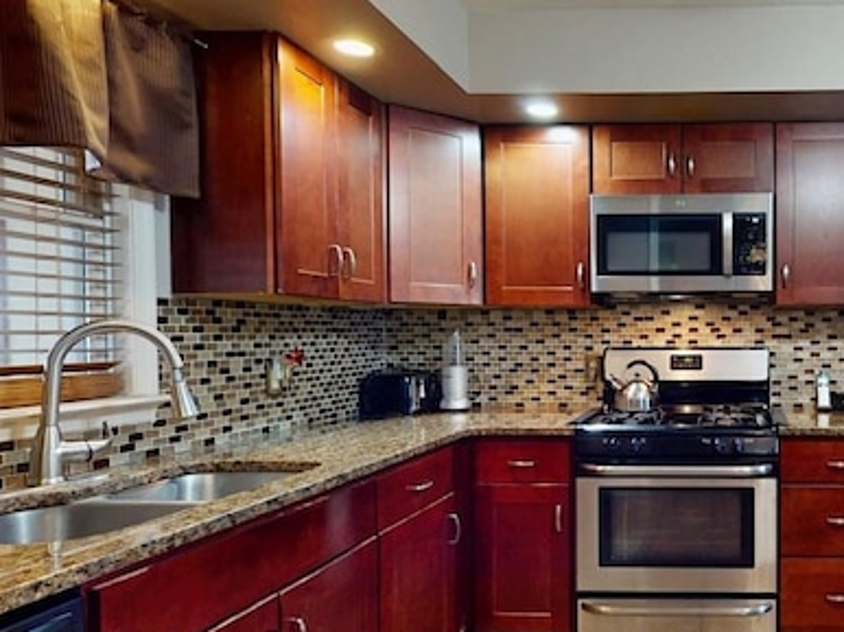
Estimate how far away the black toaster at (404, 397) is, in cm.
338.7
